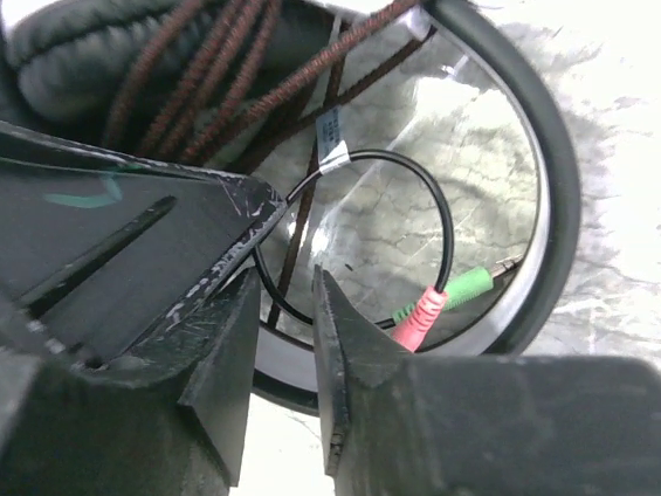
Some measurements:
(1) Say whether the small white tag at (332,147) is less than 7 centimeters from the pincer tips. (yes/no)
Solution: Yes
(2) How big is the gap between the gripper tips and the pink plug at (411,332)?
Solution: approx 4.3 centimeters
